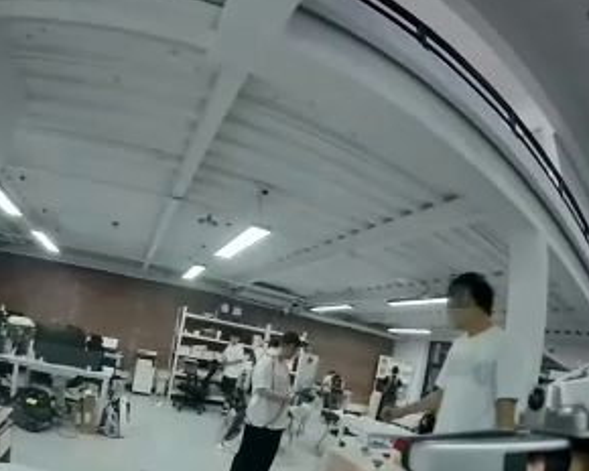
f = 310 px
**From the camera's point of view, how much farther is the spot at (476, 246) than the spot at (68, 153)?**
120 centimetres

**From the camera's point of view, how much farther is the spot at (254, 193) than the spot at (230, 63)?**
166 centimetres

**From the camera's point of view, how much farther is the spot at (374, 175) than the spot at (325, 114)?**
59 centimetres

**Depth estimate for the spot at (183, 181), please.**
283 centimetres

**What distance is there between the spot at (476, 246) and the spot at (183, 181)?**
335 centimetres

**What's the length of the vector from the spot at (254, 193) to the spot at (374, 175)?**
118 centimetres

